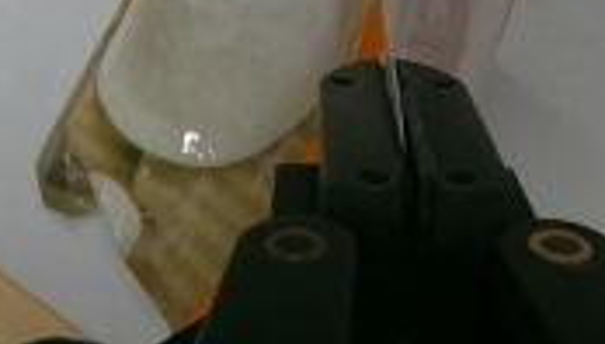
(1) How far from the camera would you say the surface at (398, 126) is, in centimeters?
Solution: ~10.1 cm
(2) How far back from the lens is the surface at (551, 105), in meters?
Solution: ~0.221 m
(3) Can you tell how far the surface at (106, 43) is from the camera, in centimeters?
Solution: ~24.0 cm
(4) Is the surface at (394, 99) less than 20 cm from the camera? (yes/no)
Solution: yes
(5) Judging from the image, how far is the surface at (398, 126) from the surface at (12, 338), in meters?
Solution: ~0.194 m
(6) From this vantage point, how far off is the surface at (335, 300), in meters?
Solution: ~0.066 m
